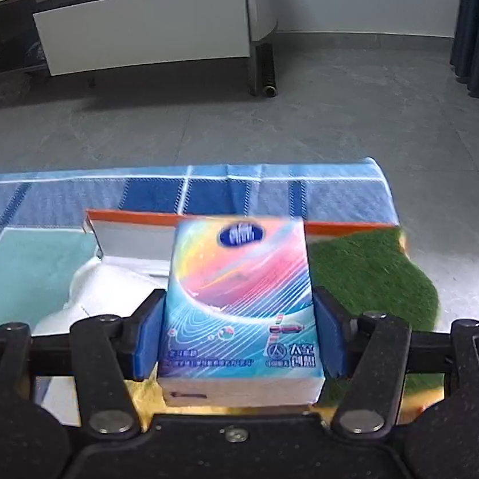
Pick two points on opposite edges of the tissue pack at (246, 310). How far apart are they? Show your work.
Real span ~ 4.3 cm
Edge pixels: (164, 310), (313, 310)
Span in pixels = 313 - 164 = 149 px
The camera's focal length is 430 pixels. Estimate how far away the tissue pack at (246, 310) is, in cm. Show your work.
Depth = focal length * real span / span in pixels = 430 * 4.3 / 149 = 12.4 cm
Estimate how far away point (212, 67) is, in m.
1.45
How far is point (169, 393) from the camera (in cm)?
11.2
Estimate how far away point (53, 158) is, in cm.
113.4
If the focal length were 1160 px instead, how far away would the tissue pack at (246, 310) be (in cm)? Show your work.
Depth = focal length * real span / span in pixels = 1160 * 4.3 / 149 = 33.5 cm
